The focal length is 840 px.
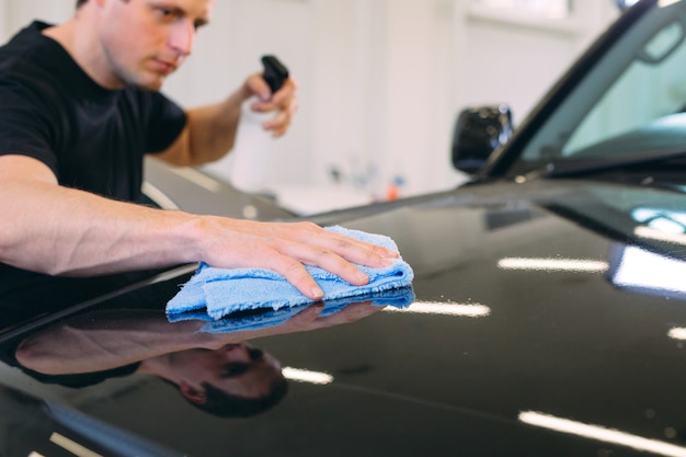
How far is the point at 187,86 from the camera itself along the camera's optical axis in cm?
510

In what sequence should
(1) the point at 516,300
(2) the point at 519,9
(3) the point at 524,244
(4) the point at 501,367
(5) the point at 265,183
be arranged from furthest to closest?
(2) the point at 519,9 → (5) the point at 265,183 → (3) the point at 524,244 → (1) the point at 516,300 → (4) the point at 501,367

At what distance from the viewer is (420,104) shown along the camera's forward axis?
6238 mm

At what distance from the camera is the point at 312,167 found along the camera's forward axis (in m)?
5.81

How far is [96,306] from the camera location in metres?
0.98

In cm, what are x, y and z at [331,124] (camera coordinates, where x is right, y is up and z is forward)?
(-8, 72, 583)

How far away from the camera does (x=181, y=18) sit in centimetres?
169

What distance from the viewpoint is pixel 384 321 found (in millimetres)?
786

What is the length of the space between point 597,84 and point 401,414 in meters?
1.32

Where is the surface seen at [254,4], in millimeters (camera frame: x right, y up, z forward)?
(-560, 1418, 5344)

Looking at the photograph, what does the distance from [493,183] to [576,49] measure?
6.03 meters

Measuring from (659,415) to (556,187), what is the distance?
2.94 feet

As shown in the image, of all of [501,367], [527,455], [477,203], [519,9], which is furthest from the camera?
[519,9]

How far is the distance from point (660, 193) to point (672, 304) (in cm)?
54

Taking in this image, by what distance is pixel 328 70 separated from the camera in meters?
5.73

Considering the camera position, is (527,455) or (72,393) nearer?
(527,455)

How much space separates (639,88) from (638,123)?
4.4 inches

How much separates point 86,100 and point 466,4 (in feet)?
16.3

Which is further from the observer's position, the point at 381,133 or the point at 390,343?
the point at 381,133

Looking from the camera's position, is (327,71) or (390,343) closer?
(390,343)

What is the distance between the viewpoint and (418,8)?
19.7 feet

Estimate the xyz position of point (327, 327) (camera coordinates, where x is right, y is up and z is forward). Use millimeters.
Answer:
(-15, -92, 782)

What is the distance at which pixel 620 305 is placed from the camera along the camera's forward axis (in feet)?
2.50
